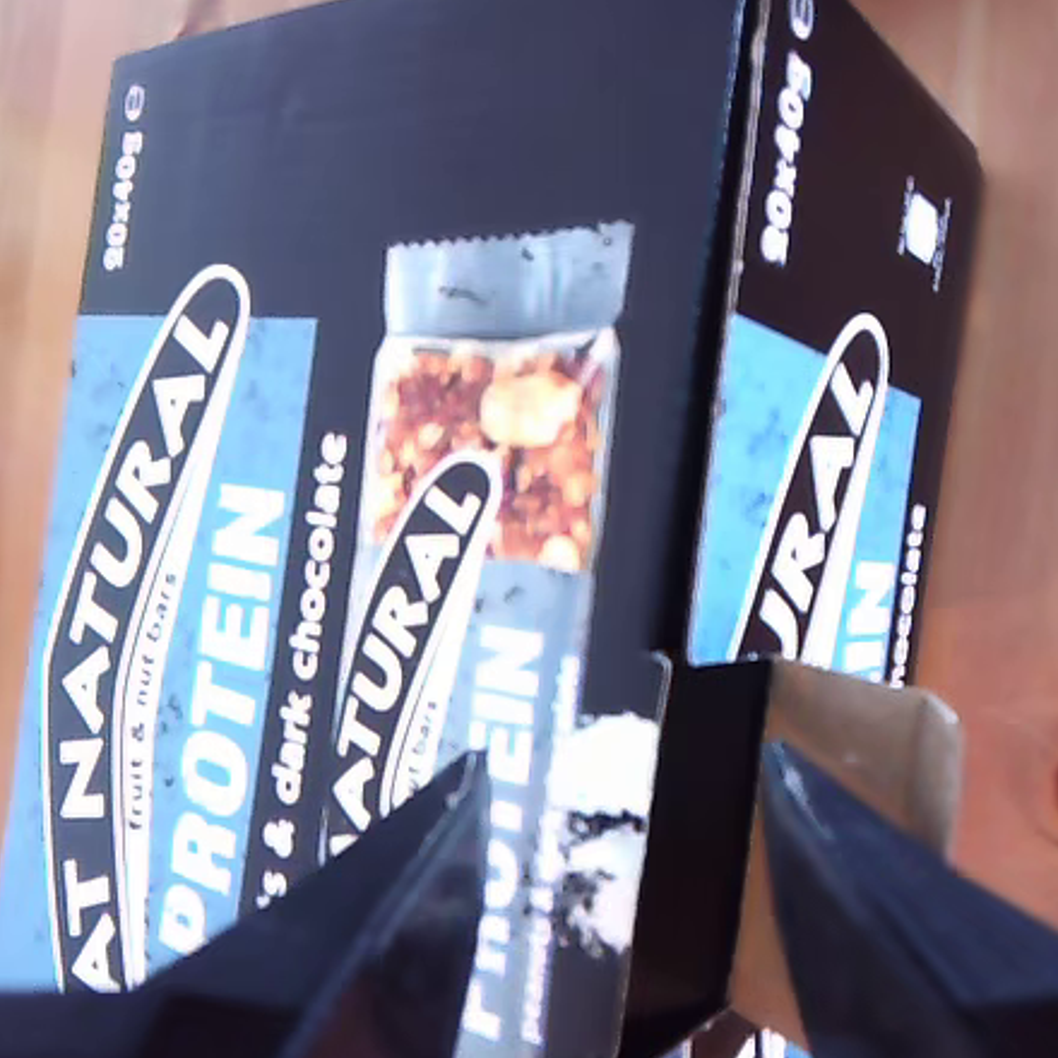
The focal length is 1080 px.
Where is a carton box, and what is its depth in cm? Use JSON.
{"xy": [520, 280], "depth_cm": 14.2}
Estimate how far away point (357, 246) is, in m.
0.161
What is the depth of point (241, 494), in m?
0.173
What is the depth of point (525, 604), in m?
0.138
